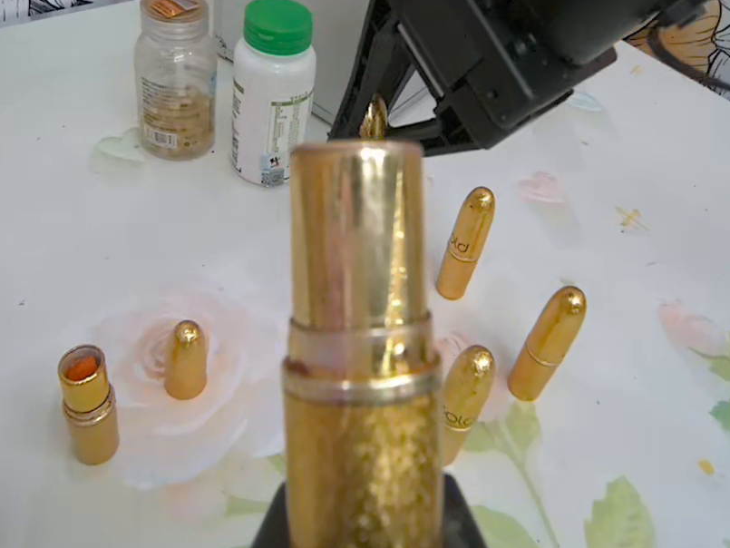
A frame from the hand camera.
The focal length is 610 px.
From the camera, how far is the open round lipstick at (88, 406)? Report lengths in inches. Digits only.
10.0

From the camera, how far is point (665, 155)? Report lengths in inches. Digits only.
20.3

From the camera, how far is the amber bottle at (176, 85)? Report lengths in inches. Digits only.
14.5

